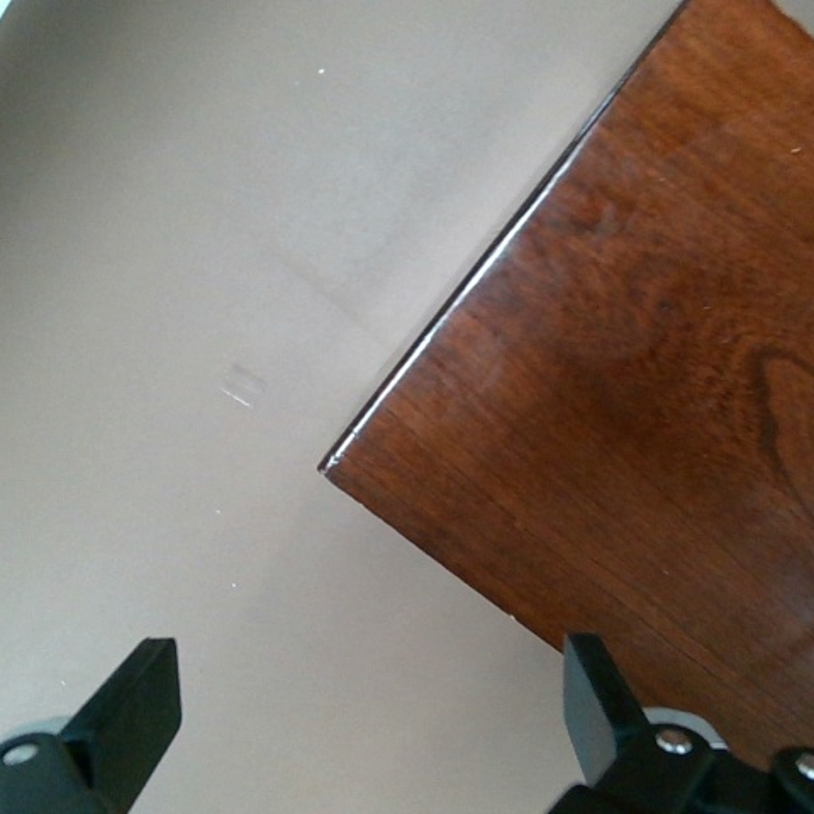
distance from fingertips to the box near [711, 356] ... 194 millimetres
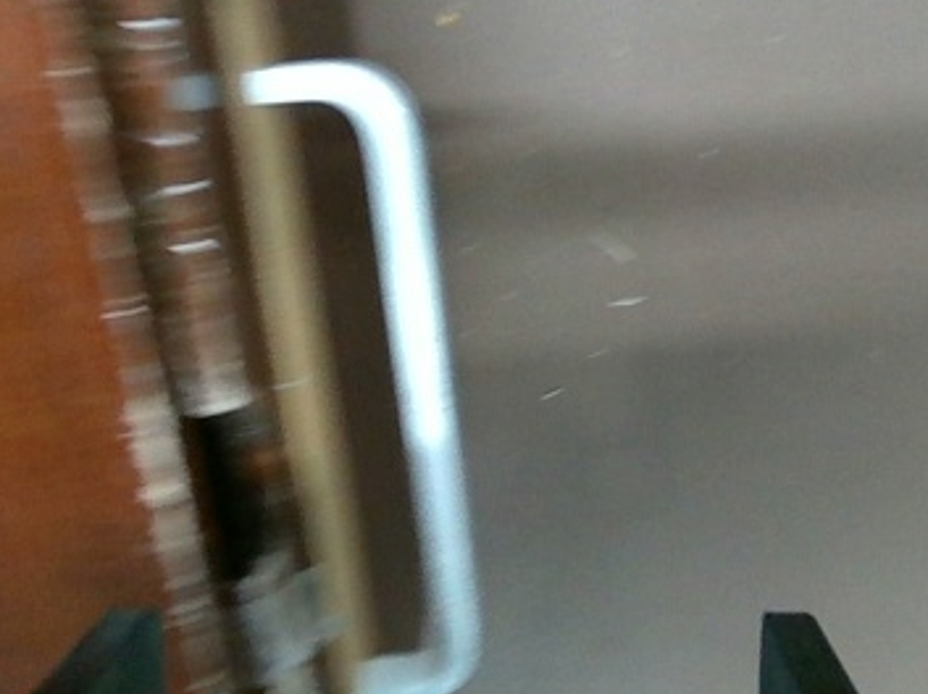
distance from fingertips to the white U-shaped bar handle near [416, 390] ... 81 millimetres
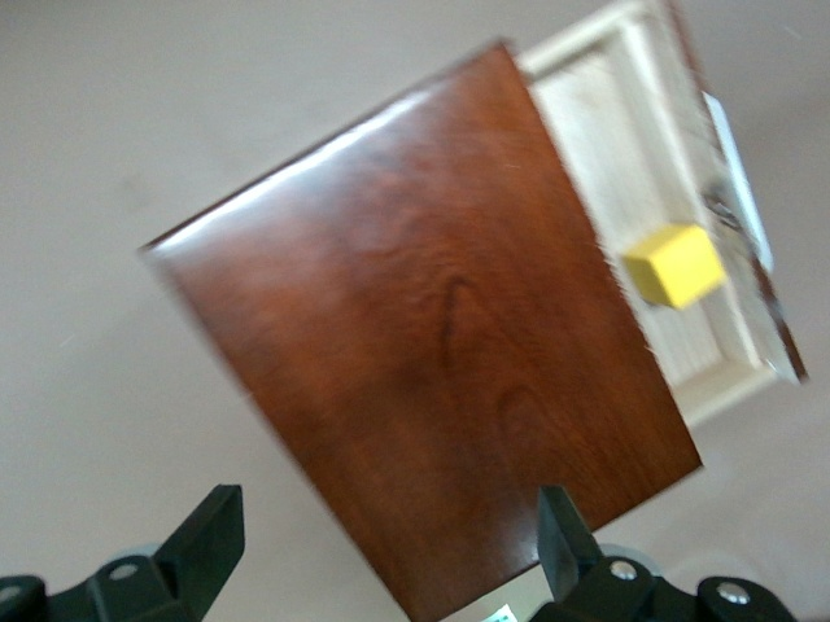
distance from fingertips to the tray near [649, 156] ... 372 millimetres
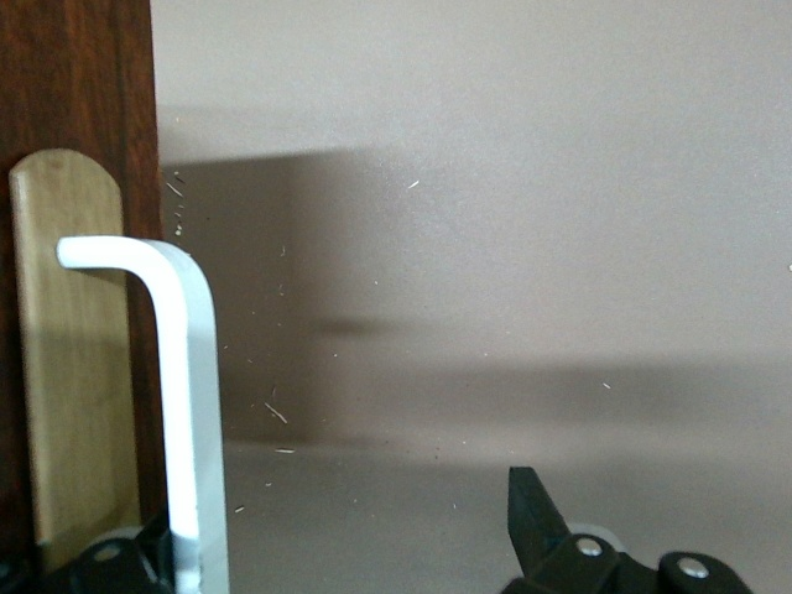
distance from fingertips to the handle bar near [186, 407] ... 80 millimetres
